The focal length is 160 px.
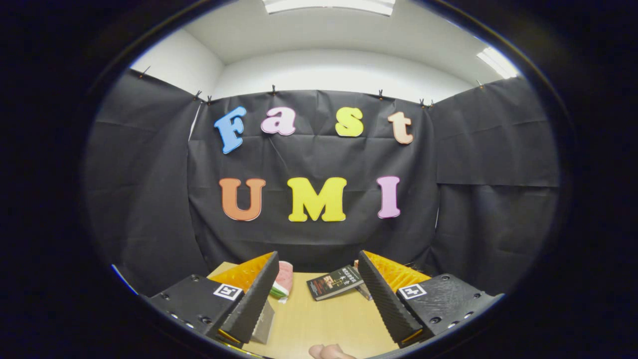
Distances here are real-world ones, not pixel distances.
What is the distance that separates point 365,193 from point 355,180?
0.373 ft

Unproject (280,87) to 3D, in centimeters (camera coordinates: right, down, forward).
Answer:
(-35.0, -89.2, 105.9)

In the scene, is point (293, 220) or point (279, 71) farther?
point (279, 71)

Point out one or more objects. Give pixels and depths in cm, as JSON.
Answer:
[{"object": "book", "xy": [335, 282], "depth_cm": 63.2}]

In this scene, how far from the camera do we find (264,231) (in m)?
0.938

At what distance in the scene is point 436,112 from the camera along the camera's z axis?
913 millimetres

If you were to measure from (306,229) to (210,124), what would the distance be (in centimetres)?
120.2

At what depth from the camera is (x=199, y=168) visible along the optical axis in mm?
927

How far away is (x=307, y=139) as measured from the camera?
1.009 metres

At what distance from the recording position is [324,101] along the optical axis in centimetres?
104.0

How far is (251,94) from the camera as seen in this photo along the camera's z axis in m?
1.014

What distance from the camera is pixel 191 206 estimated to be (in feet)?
2.900

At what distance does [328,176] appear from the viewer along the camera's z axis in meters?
0.991

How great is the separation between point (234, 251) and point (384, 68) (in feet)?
7.343

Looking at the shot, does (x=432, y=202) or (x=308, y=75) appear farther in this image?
(x=308, y=75)

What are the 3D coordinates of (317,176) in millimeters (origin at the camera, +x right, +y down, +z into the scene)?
(-36, -44, 987)

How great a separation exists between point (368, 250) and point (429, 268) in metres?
0.574
